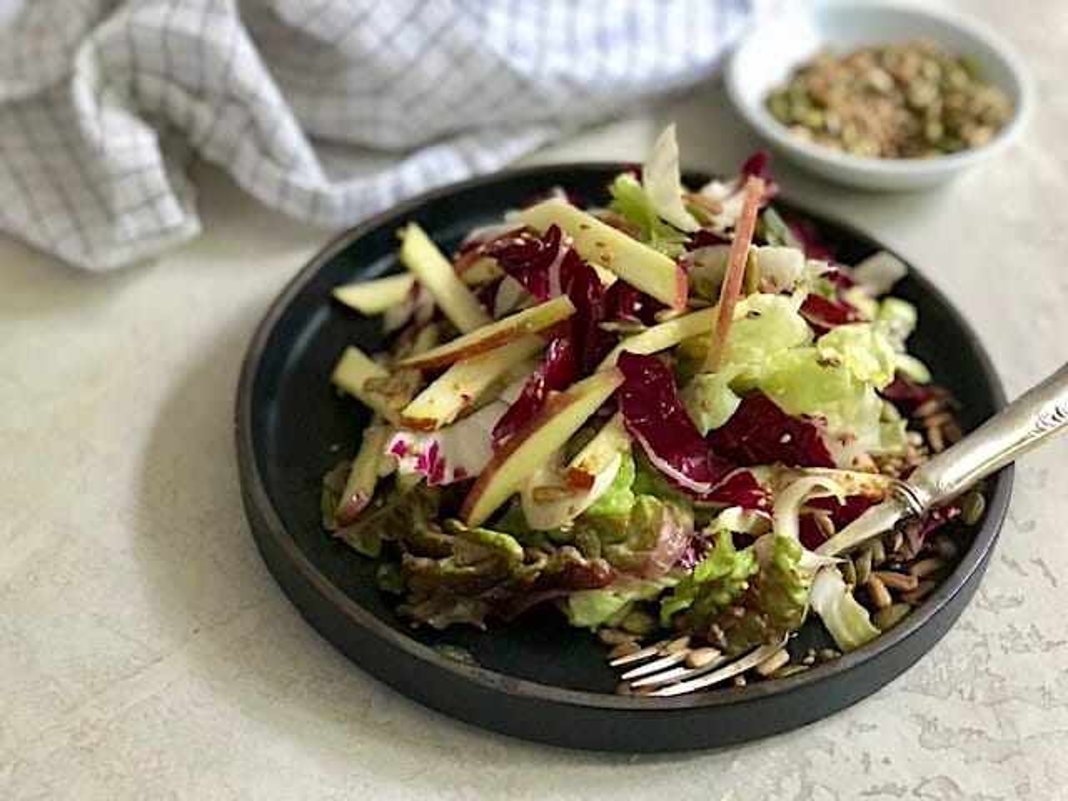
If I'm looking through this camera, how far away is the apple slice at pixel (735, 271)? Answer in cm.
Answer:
66.4 cm
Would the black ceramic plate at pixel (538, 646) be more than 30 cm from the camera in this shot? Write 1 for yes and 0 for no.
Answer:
1
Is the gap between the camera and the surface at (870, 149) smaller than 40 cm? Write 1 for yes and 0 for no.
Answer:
0
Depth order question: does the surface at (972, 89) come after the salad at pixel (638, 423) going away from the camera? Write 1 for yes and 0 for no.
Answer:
1
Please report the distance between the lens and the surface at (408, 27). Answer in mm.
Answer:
828 mm
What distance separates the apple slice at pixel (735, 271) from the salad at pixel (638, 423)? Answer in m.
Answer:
0.053 m
